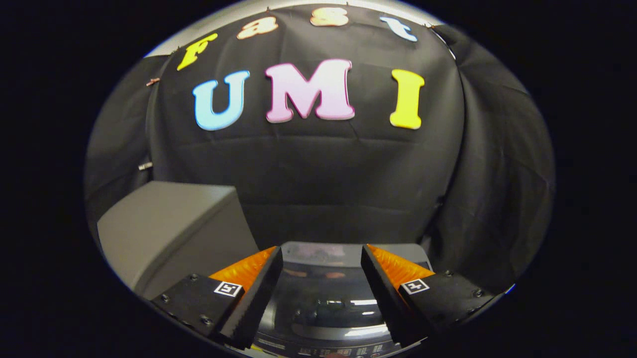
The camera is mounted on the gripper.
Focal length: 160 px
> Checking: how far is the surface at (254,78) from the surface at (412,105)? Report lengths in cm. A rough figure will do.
56 cm
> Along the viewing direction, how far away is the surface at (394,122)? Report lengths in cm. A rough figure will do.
47 cm
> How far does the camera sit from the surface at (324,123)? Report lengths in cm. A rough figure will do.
49 cm
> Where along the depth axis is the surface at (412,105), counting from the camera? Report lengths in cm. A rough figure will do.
44 cm
